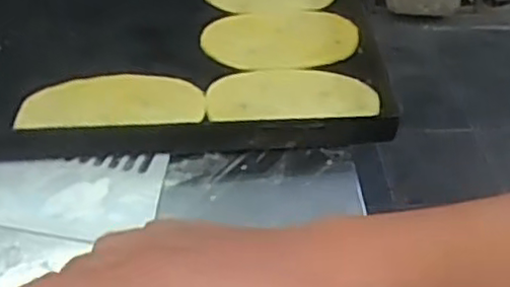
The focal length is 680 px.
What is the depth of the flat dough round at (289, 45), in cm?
64.3
